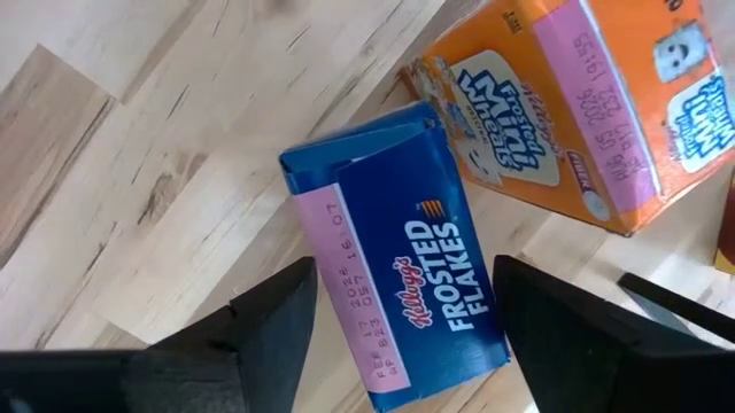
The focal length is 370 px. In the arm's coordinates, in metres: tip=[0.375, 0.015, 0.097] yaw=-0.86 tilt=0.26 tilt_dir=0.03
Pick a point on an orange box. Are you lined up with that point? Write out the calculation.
Orange box: pixel (572, 85)
Spot straight below the gripper: (410, 270)
Gap right in the image ≈ 0.034 m
Gap up in the image ≈ 0.050 m
Image right, in the arm's axes = (cos(yaw), sin(yaw)) = (cos(-0.86), sin(-0.86)) = (0.652, -0.758)
Image up, in the arm's axes = (-sin(yaw), cos(yaw)) = (0.758, 0.652)
Move = gap right * image right + gap up * image up = 0.034 * (0.652, -0.758) + 0.050 * (0.758, 0.652) = (0.060, 0.007) m
New position = tip + move = (0.375, 0.015) + (0.060, 0.007) = (0.435, 0.022) m
Distance to move = sqrt(0.060^2 + 0.007^2) = 0.060 m
Lined up (within 0.02 m)? 0.060 >= 0.02, so no
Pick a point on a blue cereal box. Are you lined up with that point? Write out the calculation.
Blue cereal box: pixel (371, 177)
Spot straight below the gripper: (410, 270)
Gap right in the image ≈ -0.015 m
Gap up in the image ≈ 0.029 m
Image right, in the arm's axes = (cos(yaw), sin(yaw)) = (cos(-0.86), sin(-0.86)) = (0.652, -0.758)
Image up, in the arm's axes = (-sin(yaw), cos(yaw)) = (0.758, 0.652)
Move = gap right * image right + gap up * image up = -0.015 * (0.652, -0.758) + 0.029 * (0.758, 0.652) = (0.012, 0.030) m
New position = tip + move = (0.375, 0.015) + (0.012, 0.030) = (0.387, 0.045) m
Distance to move = sqrt(0.012^2 + 0.030^2) = 0.032 m
Lined up (within 0.02 m)? 0.032 >= 0.02, so no
